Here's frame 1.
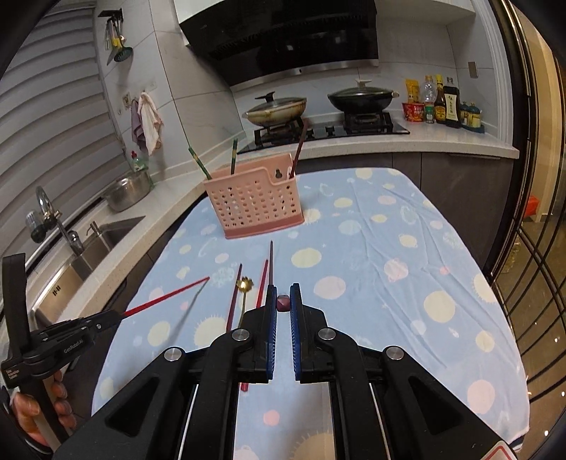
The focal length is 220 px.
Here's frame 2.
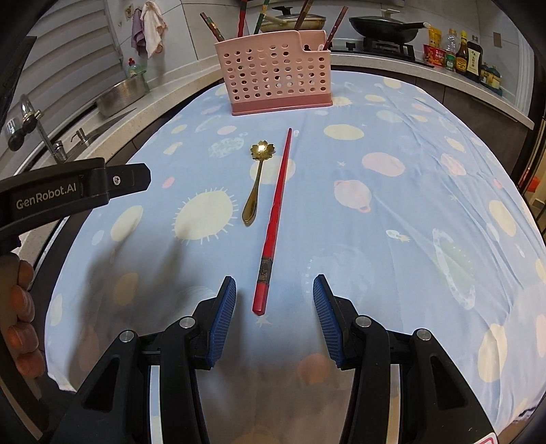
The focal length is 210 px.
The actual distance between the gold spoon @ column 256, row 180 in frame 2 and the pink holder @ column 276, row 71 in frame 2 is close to 9 inches.
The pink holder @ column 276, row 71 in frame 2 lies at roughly 11 inches from the camera.
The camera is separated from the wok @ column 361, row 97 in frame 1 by 29 inches.
